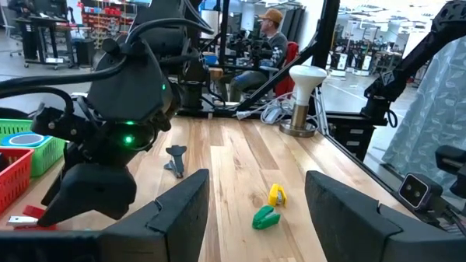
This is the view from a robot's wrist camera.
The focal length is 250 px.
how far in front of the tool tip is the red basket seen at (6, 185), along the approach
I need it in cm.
18.1
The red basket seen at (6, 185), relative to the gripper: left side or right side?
left
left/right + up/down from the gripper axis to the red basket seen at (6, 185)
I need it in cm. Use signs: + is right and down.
(-30.2, 10.3)
